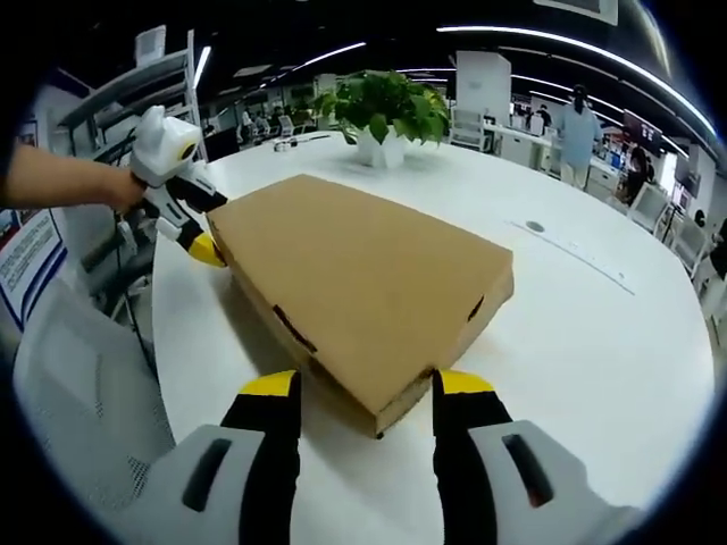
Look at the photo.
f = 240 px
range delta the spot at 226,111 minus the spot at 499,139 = 2.02m.
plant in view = True.
